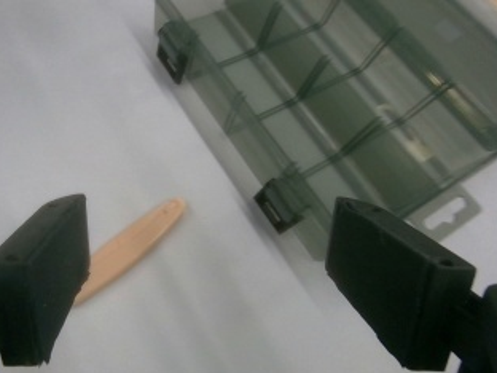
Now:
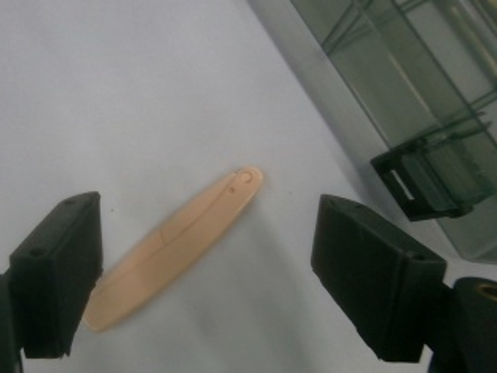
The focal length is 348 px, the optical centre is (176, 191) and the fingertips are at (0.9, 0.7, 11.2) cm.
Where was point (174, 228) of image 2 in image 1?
[127, 236]
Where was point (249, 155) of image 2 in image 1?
[177, 192]
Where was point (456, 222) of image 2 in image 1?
[304, 234]
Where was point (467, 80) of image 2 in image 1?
[304, 152]
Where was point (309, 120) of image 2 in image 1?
[216, 172]
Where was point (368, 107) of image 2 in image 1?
[251, 165]
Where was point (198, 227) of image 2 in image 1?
[143, 235]
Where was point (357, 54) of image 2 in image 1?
[244, 135]
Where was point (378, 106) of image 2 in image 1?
[255, 164]
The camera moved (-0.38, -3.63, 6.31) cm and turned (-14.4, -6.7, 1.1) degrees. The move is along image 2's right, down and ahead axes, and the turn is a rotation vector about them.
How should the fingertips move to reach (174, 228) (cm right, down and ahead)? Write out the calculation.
Same point in image 1: (127, 236)
Lens distortion: small
With the camera's turn undone = (127, 236) rotated by (14.4, 6.7, -1.1) degrees = (168, 149)
Shift in y = 149 - 228 = -79 px
Pixels from centre = 149 - 191 = -42 px
Depth = (focal length * move down - pixels from centre * move ahead) / shift = (348 * (-3.63) - (-42) * 6.31) / (-79) = (-1263.24 - (-265.02)) / (-79) = -998.22 / (-79) = 12.6 cm
Right of the camera = (x - centre x) * depth / focal length = (174 - 176) * 12.6 / 348 = -0.1 cm
Down from the camera = (y - centre y) * depth / focal length = (228 - 191) * 12.6 / 348 = 1.3 cm
From the fingertips = (right, down, depth) - fingertips = (-0.1, 1.3, 12.6) - (0.9, 0.7, 11.2) = (-1.0, 0.6, 1.4) cm
Would closing now pinch that exact spot? maybe
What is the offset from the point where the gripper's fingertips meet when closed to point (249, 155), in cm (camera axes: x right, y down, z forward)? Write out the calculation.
Same point in image 1: (177, 192)
Lens distortion: small
With the camera's turn undone = (177, 192) rotated by (14.4, 6.7, -1.1) degrees = (218, 102)
Shift in y = 102 - 155 = -53 px
Pixels from centre = 102 - 191 = -89 px
Depth = (focal length * move down - pixels from centre * move ahead) / shift = (348 * (-3.63) - (-89) * 6.31) / (-53) = (-1263.24 - (-561.59)) / (-53) = -701.65 / (-53) = 13.2 cm
Right of the camera = (x - centre x) * depth / focal length = (249 - 176) * 13.2 / 348 = 2.8 cm
Down from the camera = (y - centre y) * depth / focal length = (155 - 191) * 13.2 / 348 = -1.4 cm
From the fingertips = (right, down, depth) - fingertips = (2.8, -1.4, 13.2) - (0.9, 0.7, 11.2) = (1.9, -2.1, 2.0) cm
Would closing now pinch that exact spot? no
